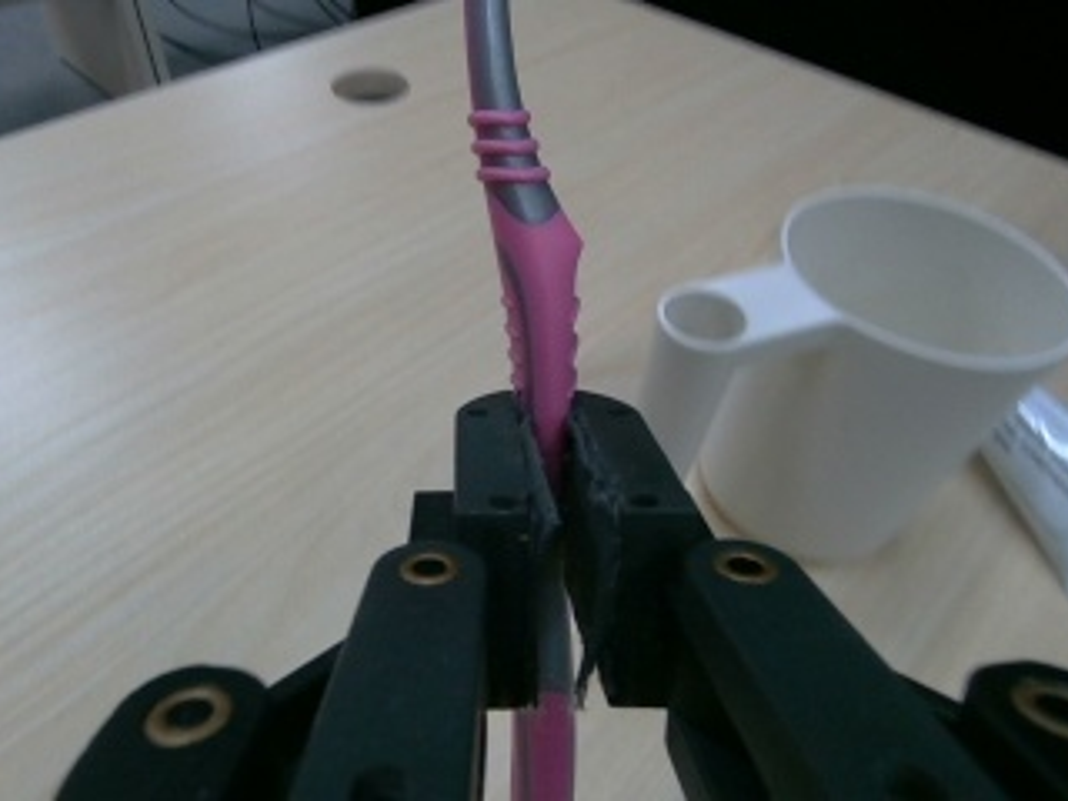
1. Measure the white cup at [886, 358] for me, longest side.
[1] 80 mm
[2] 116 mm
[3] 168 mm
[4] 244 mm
[2] 116 mm
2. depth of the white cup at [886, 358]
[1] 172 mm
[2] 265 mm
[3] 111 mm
[1] 172 mm
